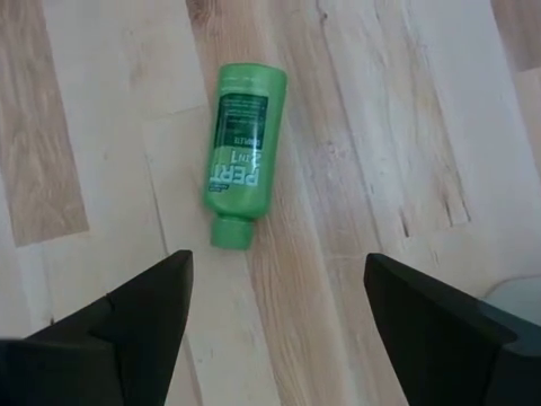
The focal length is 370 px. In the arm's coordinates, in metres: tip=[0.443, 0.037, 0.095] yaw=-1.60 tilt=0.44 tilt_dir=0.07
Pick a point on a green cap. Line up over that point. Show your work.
Green cap: at (233, 230)
Where the gripper would land: (273, 251)
Offset right in the image ≈ -0.021 m
Offset up in the image ≈ 0.011 m
Image right, in the arm's axes = (cos(yaw), sin(yaw)) = (cos(-1.60), sin(-1.60)) = (-0.029, -1.000)
Image up, in the arm's axes = (-sin(yaw), cos(yaw)) = (1.000, -0.029)
Move = offset right × image right + offset up × image up = -0.021 × (-0.029, -1.000) + 0.011 × (1.000, -0.029) = (0.012, 0.021) m
New position = tip + move = (0.443, 0.037) + (0.012, 0.021) = (0.455, 0.058) m
Length of the move = √(0.012² + 0.021²) = 0.024 m
Lined up already (within 0.02 m)? 0.024 ≥ 0.02, so no
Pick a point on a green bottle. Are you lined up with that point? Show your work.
Green bottle: at (253, 84)
Where the gripper would land: (273, 251)
Offset right in the image ≈ -0.012 m
Offset up in the image ≈ 0.089 m
Image right, in the arm's axes = (cos(yaw), sin(yaw)) = (cos(-1.60), sin(-1.60)) = (-0.029, -1.000)
Image up, in the arm's axes = (-sin(yaw), cos(yaw)) = (1.000, -0.029)
Move = offset right × image right + offset up × image up = -0.012 × (-0.029, -1.000) + 0.089 × (1.000, -0.029) = (0.089, 0.009) m
New position = tip + move = (0.443, 0.037) + (0.089, 0.009) = (0.532, 0.046) m
Length of the move = √(0.089² + 0.009²) = 0.089 m
Lined up (within 0.02 m)? 0.089 ≥ 0.02, so no
